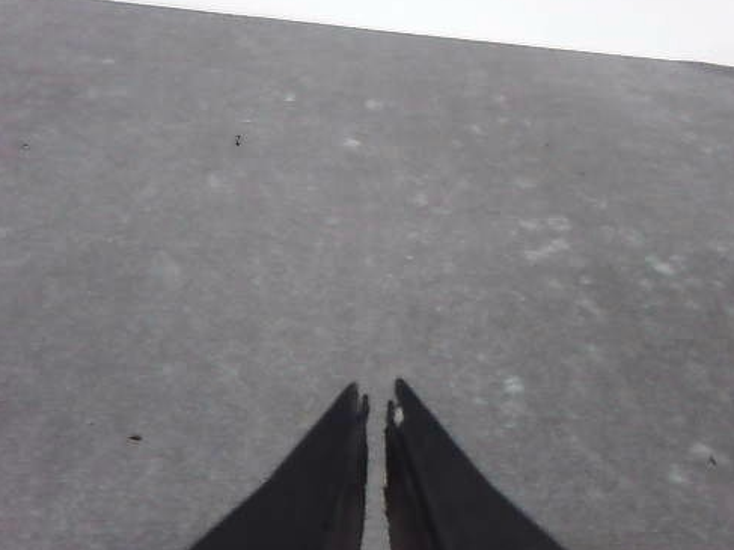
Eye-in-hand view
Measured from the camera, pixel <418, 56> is 64.3 centimetres away.
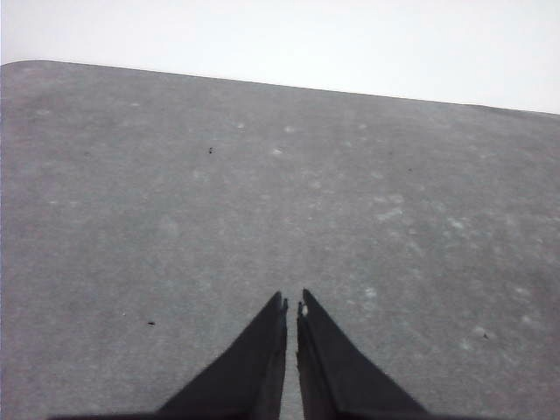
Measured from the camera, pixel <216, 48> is 66.5 centimetres away.
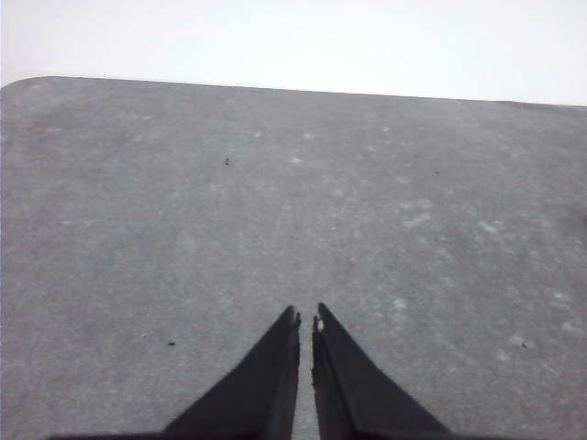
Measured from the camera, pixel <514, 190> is 45.2 centimetres away.
